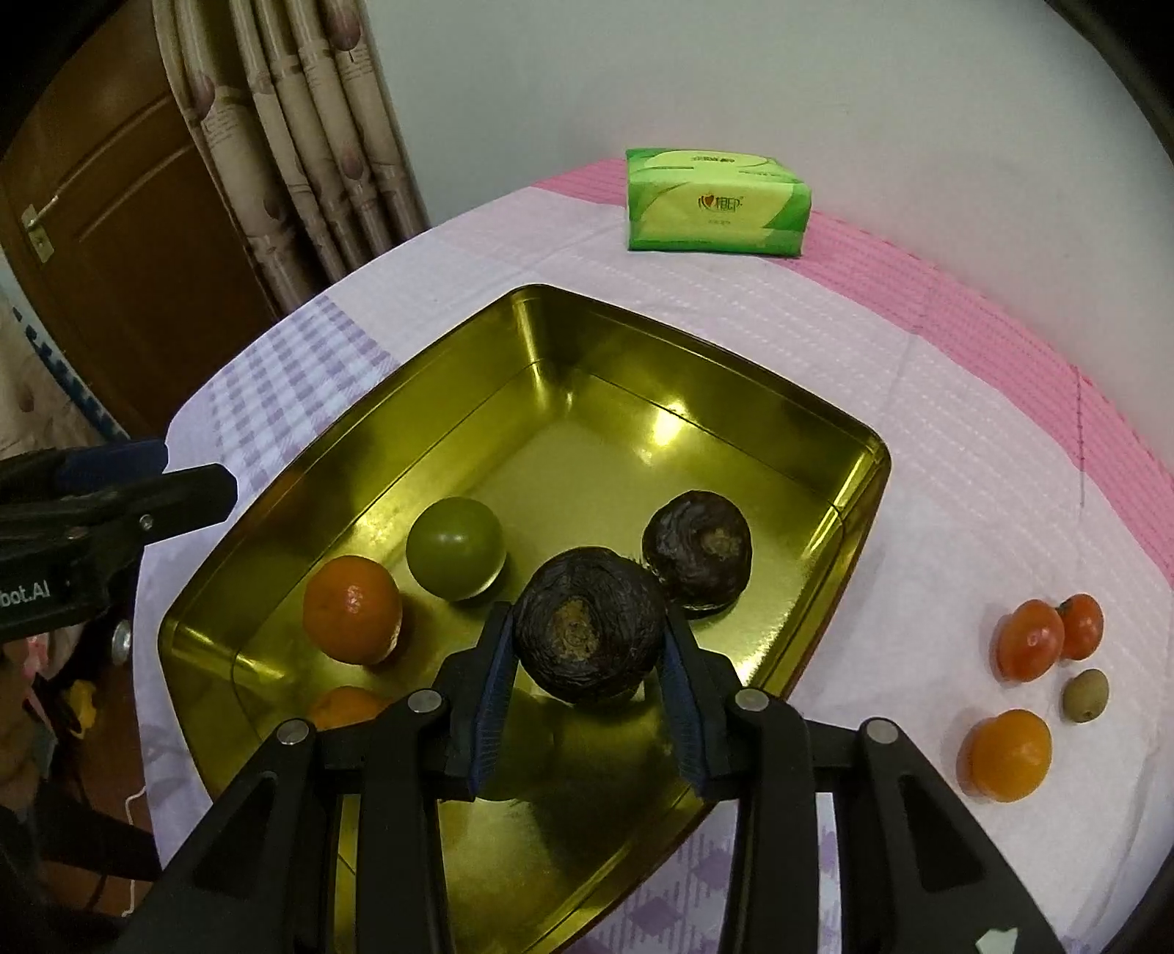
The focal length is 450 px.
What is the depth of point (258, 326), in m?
0.84
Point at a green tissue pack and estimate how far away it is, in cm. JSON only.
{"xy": [716, 201], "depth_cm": 25.2}
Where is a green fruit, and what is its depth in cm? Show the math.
Pixel: (456, 547)
Endpoints: (421, 513), (491, 584)
Apparent span = √((491 - 421)² + (584 - 513)²) = 100 px
Actual span ≈ 3.5 cm
Depth = focal length · actual span / apparent span = 450 · 3.5 / 100 = 15.8 cm
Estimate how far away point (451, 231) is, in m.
0.36
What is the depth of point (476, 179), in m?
0.69
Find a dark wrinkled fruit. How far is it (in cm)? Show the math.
Pixel: (698, 551)
Endpoints: (668, 503), (737, 599)
Apparent span = √((737 - 668)² + (599 - 503)²) = 118 px
Actual span ≈ 3.9 cm
Depth = focal length · actual span / apparent span = 450 · 3.9 / 118 = 14.9 cm
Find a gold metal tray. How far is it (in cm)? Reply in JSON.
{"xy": [742, 366], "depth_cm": 15.3}
